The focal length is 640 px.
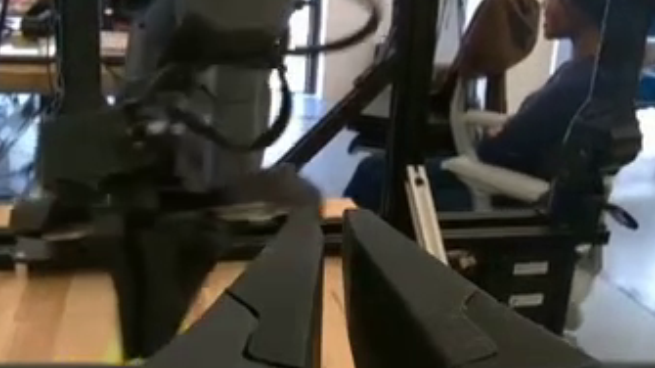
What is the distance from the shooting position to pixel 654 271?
287.3cm

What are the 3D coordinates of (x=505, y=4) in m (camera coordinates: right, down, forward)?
(0.599, -0.611, 2.168)

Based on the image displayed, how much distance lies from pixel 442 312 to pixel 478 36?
7.452 feet

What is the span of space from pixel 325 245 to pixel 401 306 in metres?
0.021

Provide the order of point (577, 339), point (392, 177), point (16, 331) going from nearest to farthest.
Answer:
point (16, 331), point (392, 177), point (577, 339)

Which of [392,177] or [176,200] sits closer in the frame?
[176,200]

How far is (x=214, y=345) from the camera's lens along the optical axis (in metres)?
0.063

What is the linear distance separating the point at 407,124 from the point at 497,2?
1636mm

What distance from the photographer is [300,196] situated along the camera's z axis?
12.78 inches

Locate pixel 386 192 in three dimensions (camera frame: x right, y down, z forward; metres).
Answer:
(0.066, 0.009, 0.754)

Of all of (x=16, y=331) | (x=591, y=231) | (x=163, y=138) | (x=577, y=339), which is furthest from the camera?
(x=577, y=339)

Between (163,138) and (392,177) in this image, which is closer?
(163,138)

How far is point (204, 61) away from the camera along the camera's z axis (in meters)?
0.328

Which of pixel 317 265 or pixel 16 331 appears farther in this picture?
pixel 16 331

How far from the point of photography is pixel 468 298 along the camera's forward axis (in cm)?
7.5

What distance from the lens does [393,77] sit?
0.708 m

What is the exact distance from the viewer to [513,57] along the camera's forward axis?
7.240 feet

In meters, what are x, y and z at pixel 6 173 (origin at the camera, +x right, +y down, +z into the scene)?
(-1.205, -0.038, 2.278)

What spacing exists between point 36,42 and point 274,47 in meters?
1.891

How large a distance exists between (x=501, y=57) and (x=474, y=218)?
4.964 ft

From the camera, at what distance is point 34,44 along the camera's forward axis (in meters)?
1.918

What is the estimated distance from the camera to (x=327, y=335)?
0.594 m

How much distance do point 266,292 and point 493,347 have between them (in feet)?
0.084
